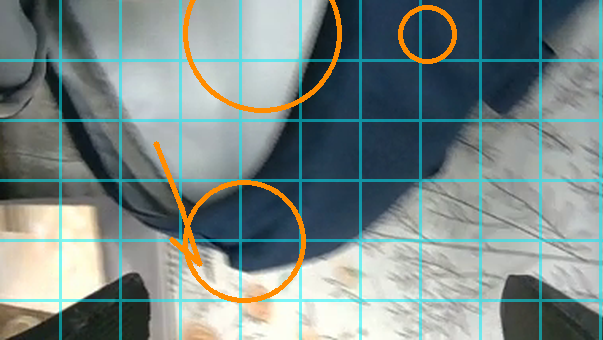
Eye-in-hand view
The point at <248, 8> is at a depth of 21.9 cm.
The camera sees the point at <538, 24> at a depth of 19.0 cm.
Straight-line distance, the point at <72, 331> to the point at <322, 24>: 12.0 cm.
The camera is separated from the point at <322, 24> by 19.9 cm.
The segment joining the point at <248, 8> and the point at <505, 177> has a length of 10.2 cm.
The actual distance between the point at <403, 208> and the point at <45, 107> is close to 27.5 cm.
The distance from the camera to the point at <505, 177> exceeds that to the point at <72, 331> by 12.5 cm.
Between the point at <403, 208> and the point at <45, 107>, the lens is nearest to the point at <403, 208>.
